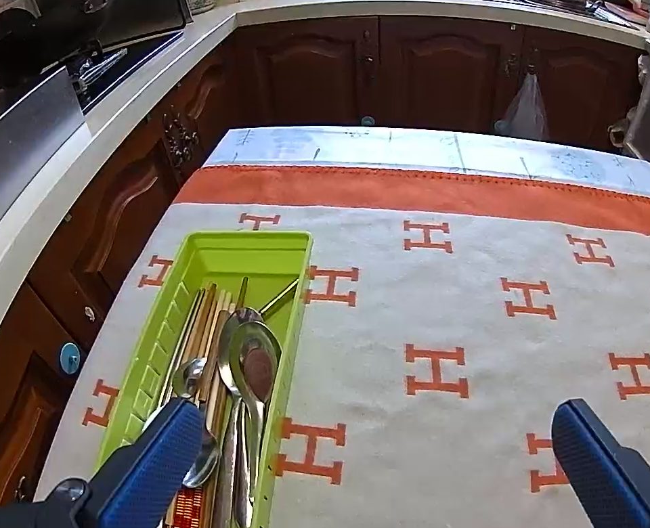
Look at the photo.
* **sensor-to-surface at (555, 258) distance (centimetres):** 36.4
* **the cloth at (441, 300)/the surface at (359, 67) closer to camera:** cloth at (441, 300)
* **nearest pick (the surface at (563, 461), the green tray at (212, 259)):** surface at (563, 461)
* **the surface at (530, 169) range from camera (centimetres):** 47.8
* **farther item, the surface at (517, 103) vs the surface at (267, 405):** surface at (517, 103)
